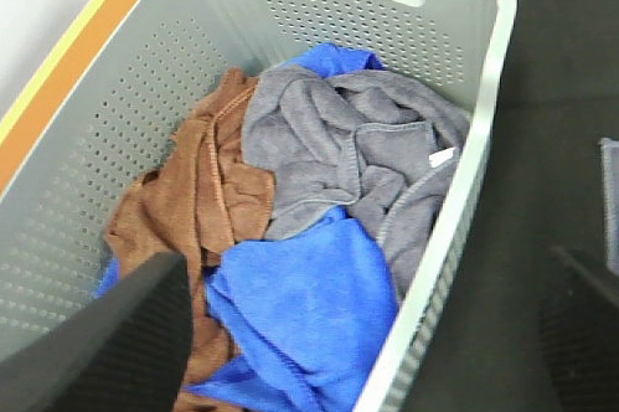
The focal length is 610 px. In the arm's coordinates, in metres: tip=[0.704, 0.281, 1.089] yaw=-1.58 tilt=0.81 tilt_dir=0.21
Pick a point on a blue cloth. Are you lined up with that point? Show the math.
Blue cloth: pixel (307, 305)
Going straight down, the gripper lands at: (465, 380)
Offset right in the picture ~ -0.101 m
Offset up in the picture ~ 0.045 m
Picture right, in the arm's axes = (cos(yaw), sin(yaw)) = (cos(-1.58), sin(-1.58)) = (-0.009, -1.000)
Picture up, in the arm's axes = (-sin(yaw), cos(yaw)) = (1.000, -0.009)
Move = offset right * picture right + offset up * picture up = -0.101 * (-0.009, -1.000) + 0.045 * (1.000, -0.009) = (0.046, 0.101) m
Target = tip + move = (0.704, 0.281) + (0.046, 0.101) = (0.750, 0.382) m
Distance to move = sqrt(0.046**2 + 0.101**2) = 0.111 m
Lined up (within 0.02 m)? 0.111 >= 0.02, so no
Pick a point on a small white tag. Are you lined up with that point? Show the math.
Small white tag: pixel (436, 159)
Going straight down, the gripper lands at: (465, 380)
Offset right in the picture ~ -0.008 m
Offset up in the picture ~ 0.150 m
Picture right, in the arm's axes = (cos(yaw), sin(yaw)) = (cos(-1.58), sin(-1.58)) = (-0.009, -1.000)
Picture up, in the arm's axes = (-sin(yaw), cos(yaw)) = (1.000, -0.009)
Move = offset right * picture right + offset up * picture up = -0.008 * (-0.009, -1.000) + 0.150 * (1.000, -0.009) = (0.150, 0.007) m
Target = tip + move = (0.704, 0.281) + (0.150, 0.007) = (0.854, 0.288) m
Distance to move = sqrt(0.150**2 + 0.007**2) = 0.150 m
Lined up (within 0.02 m)? 0.150 >= 0.02, so no
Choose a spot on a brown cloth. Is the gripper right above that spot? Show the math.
Brown cloth: pixel (207, 202)
Going straight down, the gripper lands at: (465, 380)
Offset right in the picture ~ -0.183 m
Offset up in the picture ~ 0.123 m
Picture right, in the arm's axes = (cos(yaw), sin(yaw)) = (cos(-1.58), sin(-1.58)) = (-0.009, -1.000)
Picture up, in the arm's axes = (-sin(yaw), cos(yaw)) = (1.000, -0.009)
Move = offset right * picture right + offset up * picture up = -0.183 * (-0.009, -1.000) + 0.123 * (1.000, -0.009) = (0.125, 0.182) m
Target = tip + move = (0.704, 0.281) + (0.125, 0.182) = (0.829, 0.463) m
Distance to move = sqrt(0.125**2 + 0.182**2) = 0.221 m
Lined up (within 0.02 m)? 0.221 >= 0.02, so no
